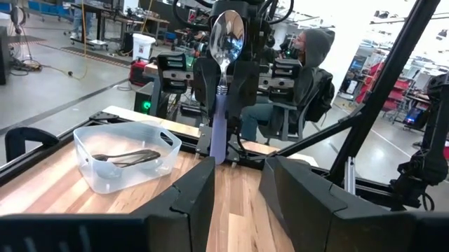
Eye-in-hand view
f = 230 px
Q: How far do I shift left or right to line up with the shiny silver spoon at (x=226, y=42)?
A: left 1.0cm
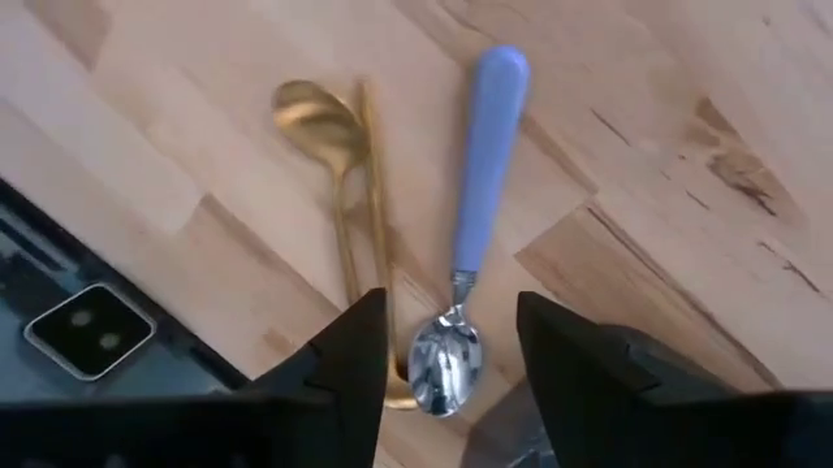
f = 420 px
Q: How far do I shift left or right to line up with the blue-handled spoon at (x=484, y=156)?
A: right 1.2cm
